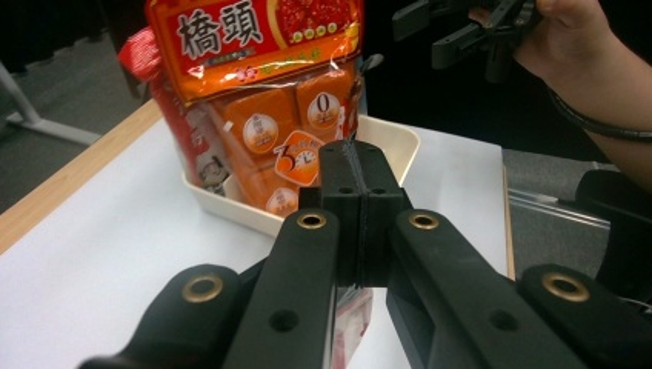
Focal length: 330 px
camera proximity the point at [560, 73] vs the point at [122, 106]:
The point at [560, 73]
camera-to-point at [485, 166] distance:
18 in
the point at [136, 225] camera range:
15 in
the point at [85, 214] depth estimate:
15 in
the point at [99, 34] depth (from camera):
86 in
